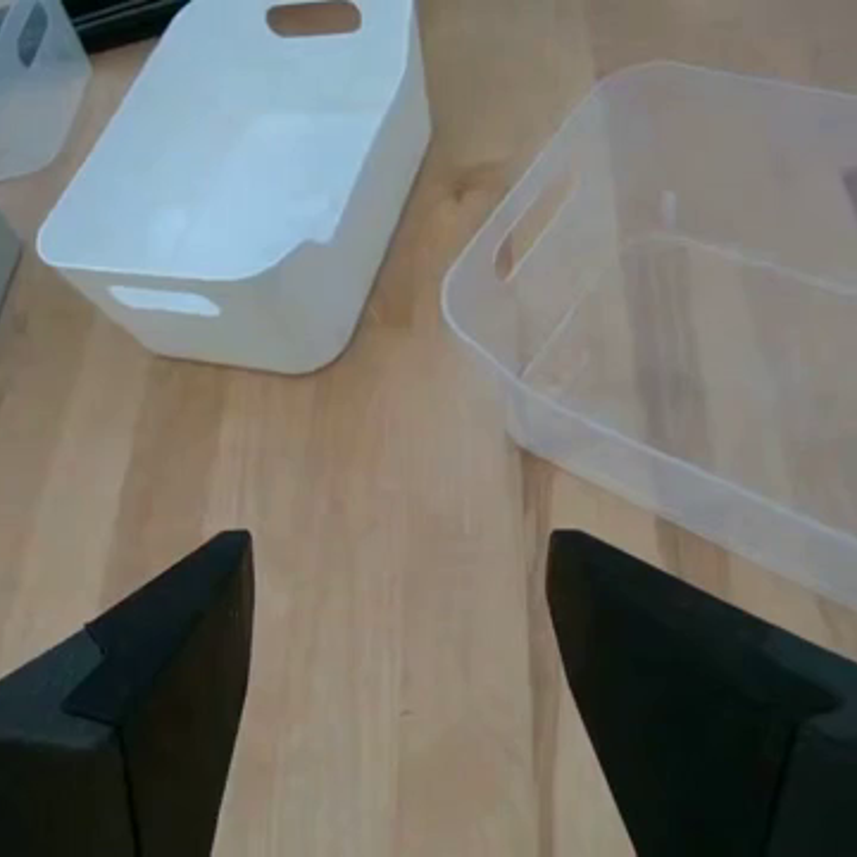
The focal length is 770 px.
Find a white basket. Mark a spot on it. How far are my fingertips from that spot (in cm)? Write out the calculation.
Where the fingertips would meet: at (402, 572), depth ≈ 11.0 cm
White basket: at (215, 234), depth ≈ 43.9 cm
Ahead = object depth − fingertip depth = 43.9 − 11.0 = 32.9 cm
Right of the fingertips ≈ -7.6 cm
Down from the fingertips ≈ -13.4 cm
Total distance = √(ahead² + right² + down²) = √(32.9² + (-7.6)² + (-13.4)²) = 36.3 cm
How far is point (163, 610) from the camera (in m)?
0.080
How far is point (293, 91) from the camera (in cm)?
45.0
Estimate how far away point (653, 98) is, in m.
0.292
